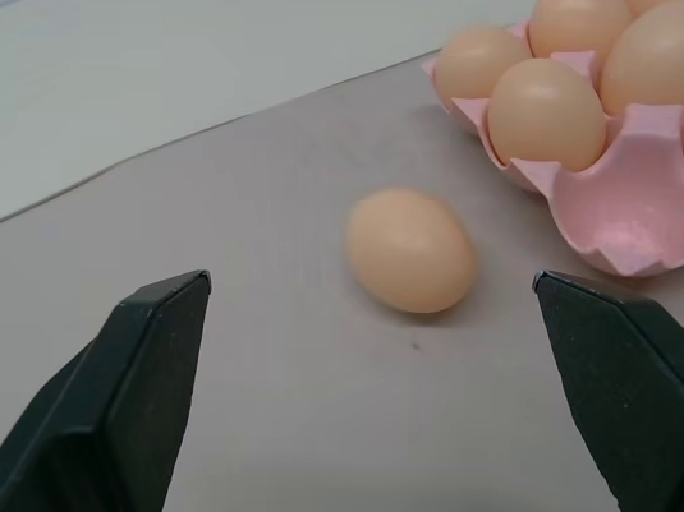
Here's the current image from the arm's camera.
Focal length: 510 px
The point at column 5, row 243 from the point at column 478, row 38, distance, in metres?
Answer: approx. 0.257 m
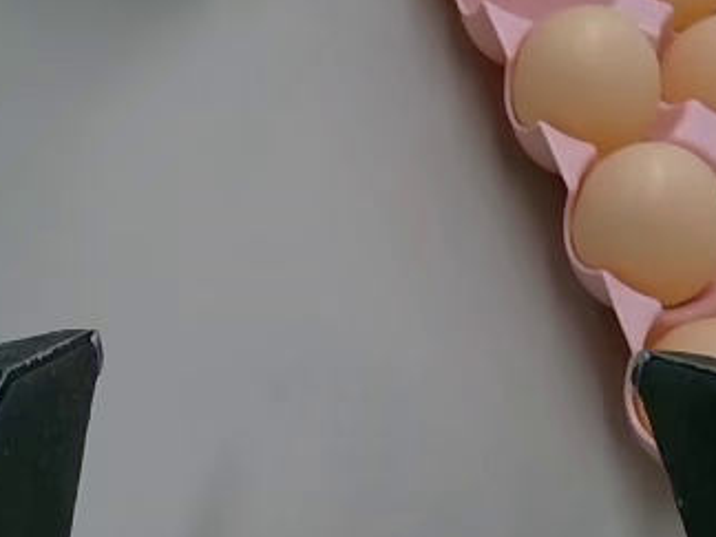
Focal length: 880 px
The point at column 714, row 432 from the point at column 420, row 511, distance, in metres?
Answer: approx. 0.130 m
